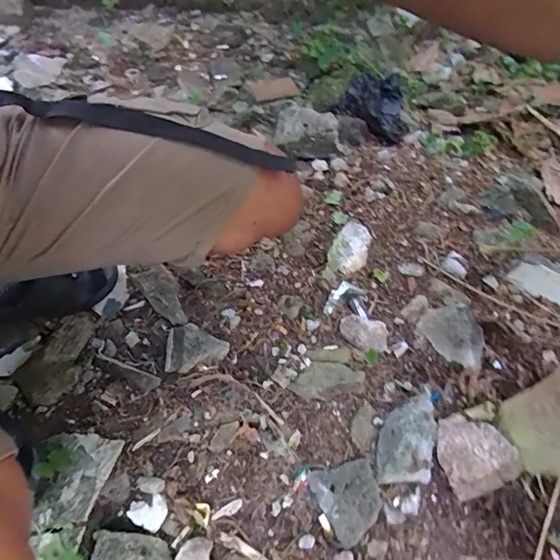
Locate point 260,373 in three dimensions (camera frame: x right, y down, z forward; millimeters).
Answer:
(-29, 135, 608)

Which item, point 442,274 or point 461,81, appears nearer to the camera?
point 442,274

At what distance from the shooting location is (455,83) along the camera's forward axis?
1.01 m

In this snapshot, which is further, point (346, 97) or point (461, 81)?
point (461, 81)

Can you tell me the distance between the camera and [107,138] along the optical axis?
1.357 feet

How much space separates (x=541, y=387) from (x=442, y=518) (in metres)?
0.20

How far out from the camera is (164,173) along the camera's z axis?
0.43 metres

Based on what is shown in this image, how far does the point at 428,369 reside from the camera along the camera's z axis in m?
0.62

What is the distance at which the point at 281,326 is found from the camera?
647 mm

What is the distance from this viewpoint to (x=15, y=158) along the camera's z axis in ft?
1.29

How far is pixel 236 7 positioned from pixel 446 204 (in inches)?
30.32

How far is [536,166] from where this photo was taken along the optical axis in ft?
2.80

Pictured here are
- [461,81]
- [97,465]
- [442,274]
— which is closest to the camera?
[97,465]

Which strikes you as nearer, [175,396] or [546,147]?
[175,396]

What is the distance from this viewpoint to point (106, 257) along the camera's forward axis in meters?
0.45

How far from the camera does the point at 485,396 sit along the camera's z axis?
581mm

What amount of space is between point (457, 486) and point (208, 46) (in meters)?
1.07

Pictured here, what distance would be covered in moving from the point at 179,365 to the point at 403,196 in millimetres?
523

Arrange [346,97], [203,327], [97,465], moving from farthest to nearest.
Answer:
[346,97], [203,327], [97,465]

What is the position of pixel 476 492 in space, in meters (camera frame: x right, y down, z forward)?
(0.230, 0.248, 0.491)

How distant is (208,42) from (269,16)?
17.6 cm

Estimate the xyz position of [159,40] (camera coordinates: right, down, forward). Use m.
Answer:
(-0.296, -0.590, 1.033)

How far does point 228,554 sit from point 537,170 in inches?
34.31
